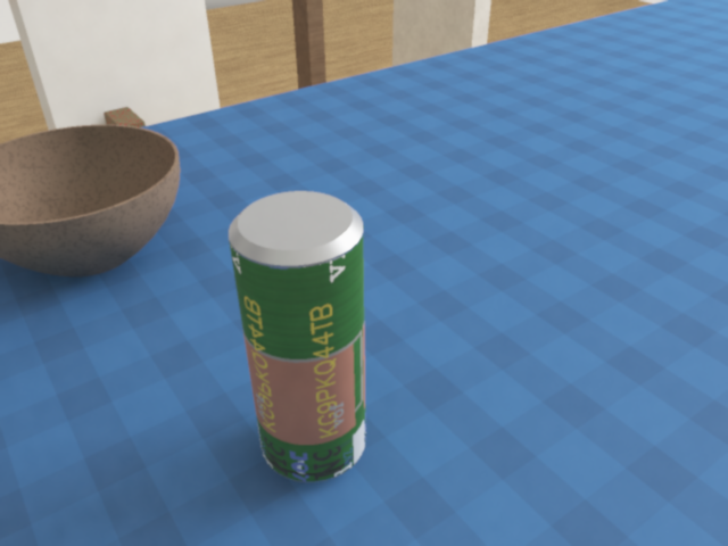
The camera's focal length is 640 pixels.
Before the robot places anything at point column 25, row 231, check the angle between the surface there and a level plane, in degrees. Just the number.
86
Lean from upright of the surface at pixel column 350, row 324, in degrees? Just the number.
0
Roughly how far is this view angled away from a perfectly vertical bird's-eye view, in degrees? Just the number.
54
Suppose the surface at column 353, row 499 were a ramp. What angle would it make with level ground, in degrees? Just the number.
0
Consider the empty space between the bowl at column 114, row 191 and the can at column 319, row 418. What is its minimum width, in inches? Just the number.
5.9
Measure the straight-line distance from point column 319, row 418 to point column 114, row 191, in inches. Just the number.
12.4
